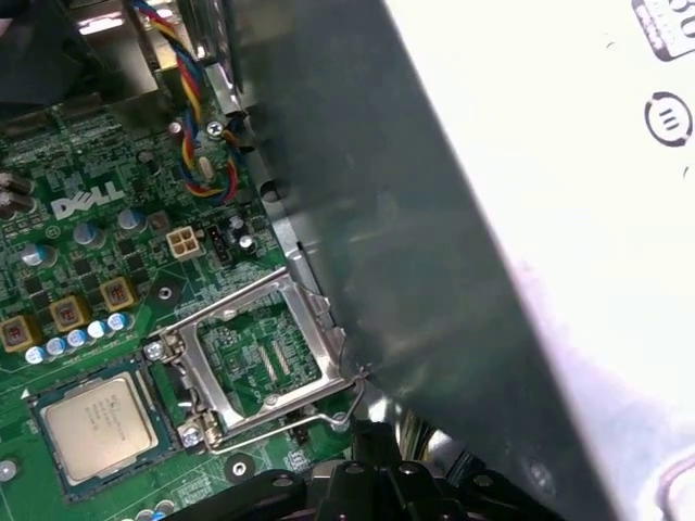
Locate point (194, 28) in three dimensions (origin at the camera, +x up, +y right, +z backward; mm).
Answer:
(92, -60, -165)

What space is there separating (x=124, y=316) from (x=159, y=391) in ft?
0.10

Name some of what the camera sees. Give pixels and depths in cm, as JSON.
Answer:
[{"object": "green board", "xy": [65, 141], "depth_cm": 17.0}]

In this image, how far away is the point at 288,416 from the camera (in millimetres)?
170

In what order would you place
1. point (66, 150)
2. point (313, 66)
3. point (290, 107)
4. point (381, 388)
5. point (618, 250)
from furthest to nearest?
point (66, 150)
point (381, 388)
point (290, 107)
point (313, 66)
point (618, 250)

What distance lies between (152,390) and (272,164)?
0.10m

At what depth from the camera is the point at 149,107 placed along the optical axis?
16.1 cm

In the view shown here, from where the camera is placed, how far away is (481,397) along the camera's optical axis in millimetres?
63

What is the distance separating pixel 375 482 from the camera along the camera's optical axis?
0.10 meters

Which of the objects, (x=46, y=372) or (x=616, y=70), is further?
(x=46, y=372)

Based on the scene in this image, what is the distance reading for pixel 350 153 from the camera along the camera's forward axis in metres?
0.07

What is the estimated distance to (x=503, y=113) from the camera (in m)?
0.04

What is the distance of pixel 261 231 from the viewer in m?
0.18

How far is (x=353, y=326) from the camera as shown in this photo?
0.478 ft

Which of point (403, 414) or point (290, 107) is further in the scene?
point (403, 414)

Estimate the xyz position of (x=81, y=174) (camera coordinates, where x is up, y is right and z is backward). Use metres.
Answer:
(0.037, -0.106, -0.170)

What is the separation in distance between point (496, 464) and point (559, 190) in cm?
4.6

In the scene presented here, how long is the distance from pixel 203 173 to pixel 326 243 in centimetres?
7.7
